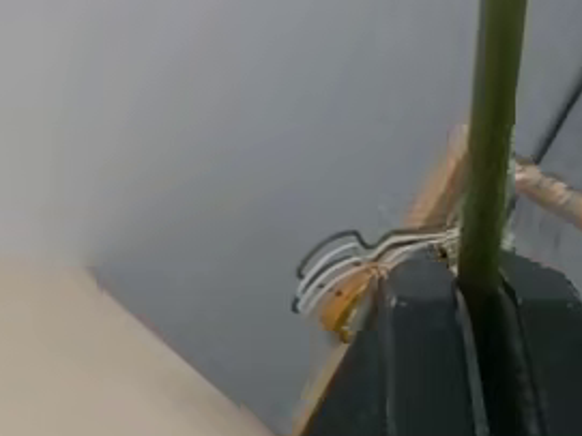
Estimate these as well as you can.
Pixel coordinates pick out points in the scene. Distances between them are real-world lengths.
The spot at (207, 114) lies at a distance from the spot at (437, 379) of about 31 inches.
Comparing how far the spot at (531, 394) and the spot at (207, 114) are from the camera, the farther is the spot at (207, 114).
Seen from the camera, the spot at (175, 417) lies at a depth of 28 inches.
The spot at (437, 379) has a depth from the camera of 3 inches.
